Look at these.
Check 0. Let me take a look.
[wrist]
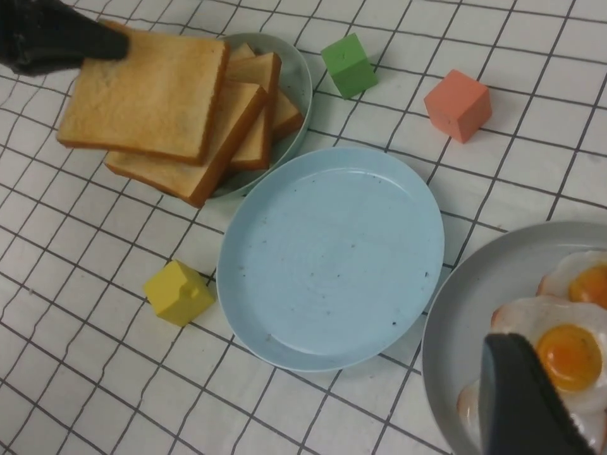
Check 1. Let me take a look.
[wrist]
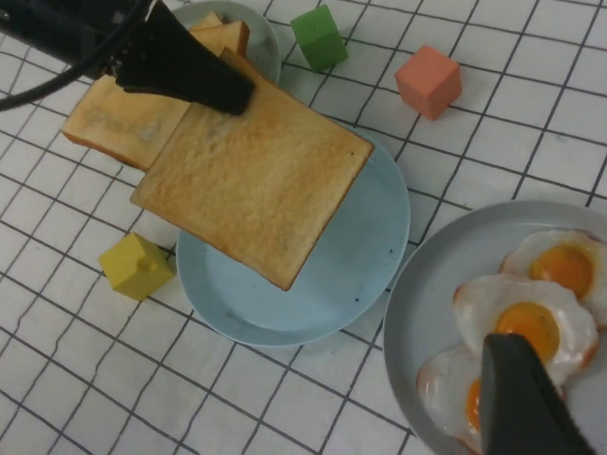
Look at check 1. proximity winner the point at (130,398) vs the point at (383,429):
The point at (383,429)
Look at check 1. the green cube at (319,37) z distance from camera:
0.487 metres
